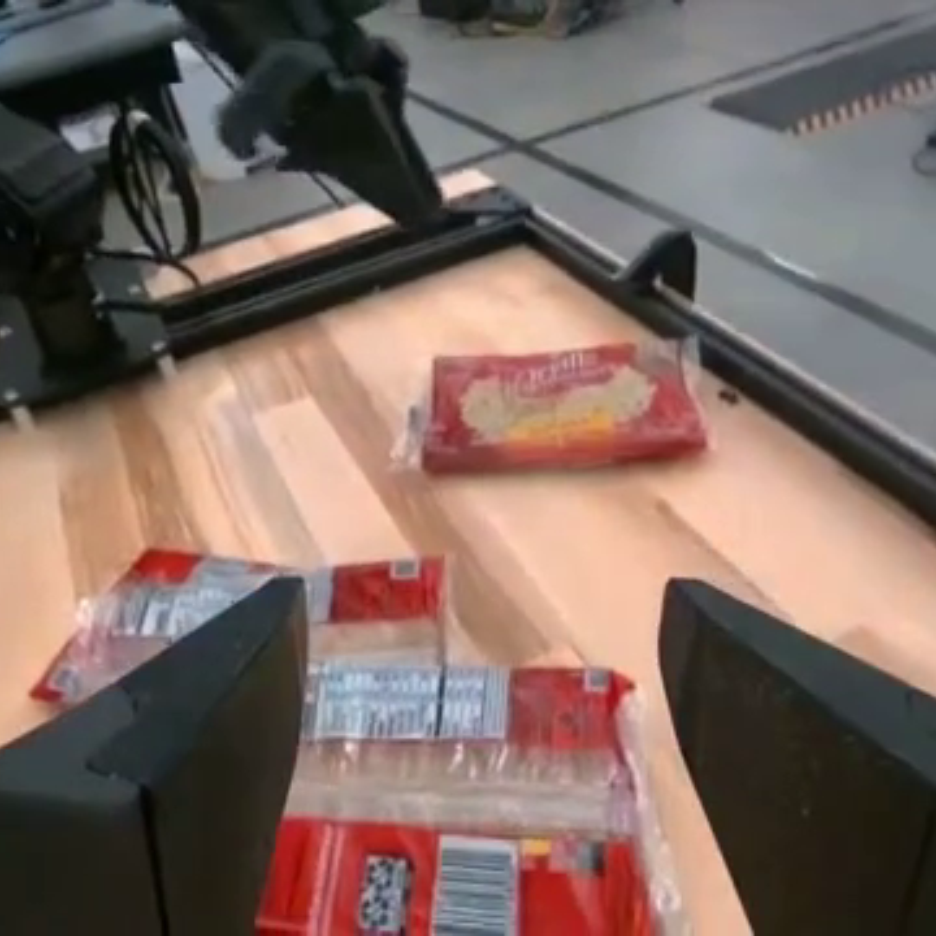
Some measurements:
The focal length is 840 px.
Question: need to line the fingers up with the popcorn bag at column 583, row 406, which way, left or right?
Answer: Confirmed: right.

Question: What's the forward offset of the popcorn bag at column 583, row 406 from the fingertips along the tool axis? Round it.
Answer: Looks like 40 cm.

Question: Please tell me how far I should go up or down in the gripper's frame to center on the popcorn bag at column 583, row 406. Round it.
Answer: It's 8 cm down.

